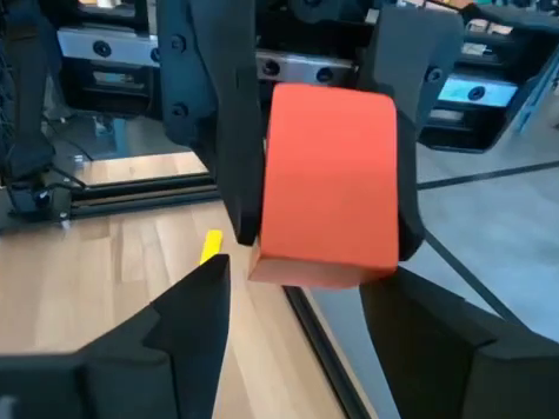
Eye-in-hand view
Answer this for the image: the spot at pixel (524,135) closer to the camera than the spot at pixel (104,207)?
nope

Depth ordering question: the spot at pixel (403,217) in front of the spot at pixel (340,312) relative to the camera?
yep

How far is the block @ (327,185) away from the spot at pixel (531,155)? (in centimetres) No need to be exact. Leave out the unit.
353

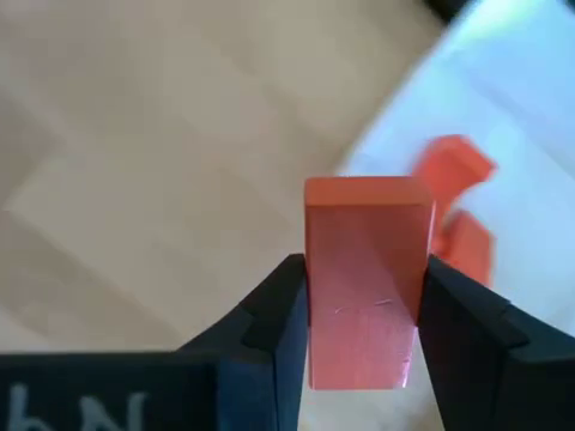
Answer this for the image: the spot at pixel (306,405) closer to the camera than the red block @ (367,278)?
nope

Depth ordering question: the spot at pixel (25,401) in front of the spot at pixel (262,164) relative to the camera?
yep

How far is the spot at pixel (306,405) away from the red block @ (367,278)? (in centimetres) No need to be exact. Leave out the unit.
18

